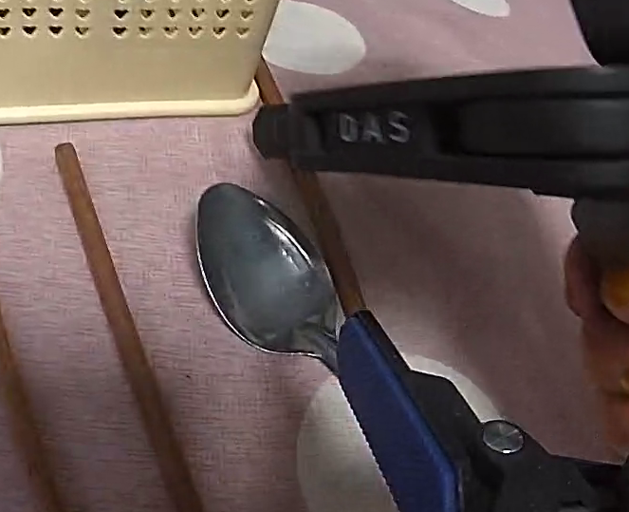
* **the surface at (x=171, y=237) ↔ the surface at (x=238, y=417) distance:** 0.063m
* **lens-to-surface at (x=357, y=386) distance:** 0.108m
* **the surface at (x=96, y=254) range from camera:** 0.166m
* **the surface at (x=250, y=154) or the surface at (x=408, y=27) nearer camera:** the surface at (x=250, y=154)
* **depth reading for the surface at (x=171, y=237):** 0.182m
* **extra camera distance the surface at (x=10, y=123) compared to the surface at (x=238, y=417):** 0.032m
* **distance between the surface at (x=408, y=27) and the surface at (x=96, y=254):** 0.231m
